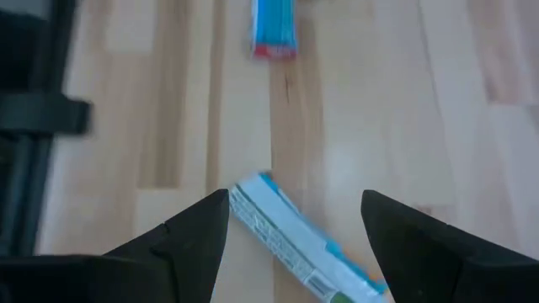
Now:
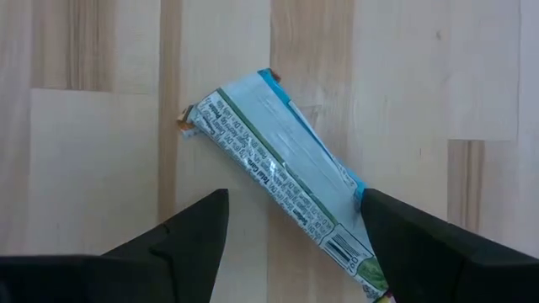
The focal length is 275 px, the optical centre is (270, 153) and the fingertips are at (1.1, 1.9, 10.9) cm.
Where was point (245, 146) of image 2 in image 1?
[252, 218]
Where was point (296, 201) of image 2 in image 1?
[286, 252]
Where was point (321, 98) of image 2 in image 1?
[306, 185]
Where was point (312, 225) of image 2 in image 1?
[297, 269]
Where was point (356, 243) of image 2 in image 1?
[328, 282]
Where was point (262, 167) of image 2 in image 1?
[263, 231]
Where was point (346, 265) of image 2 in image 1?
[323, 298]
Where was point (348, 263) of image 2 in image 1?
[323, 296]
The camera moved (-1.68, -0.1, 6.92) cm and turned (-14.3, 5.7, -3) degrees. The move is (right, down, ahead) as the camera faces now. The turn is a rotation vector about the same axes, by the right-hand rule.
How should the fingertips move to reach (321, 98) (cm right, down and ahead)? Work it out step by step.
Match in image 1: (306, 185)
Lens distortion: small
Without the rotation = (306, 185) rotated by (14.3, -5.7, 3) degrees = (278, 117)
Shift in x = 278 - 321 = -43 px
Pixels from centre = 278 - 270 = 8 px
Depth = (focal length · move right - pixels from centre · move ahead) / shift = (275 · (-1.68) - 8 · 6.92) / (-43) = (-462 - 55.36) / (-43) = -517.36 / (-43) = 12.0 cm
Right of the camera = (x - centre x) · depth / focal length = (321 - 270) · 12.0 / 275 = 2.2 cm
Down from the camera = (y - centre y) · depth / focal length = (98 - 153) · 12.0 / 275 = -2.4 cm
Offset = (right, down, depth) - fingertips = (2.2, -2.4, 12.0) - (1.1, 1.9, 10.9) = (1.1, -4.3, 1.1) cm
Between the fingers? no
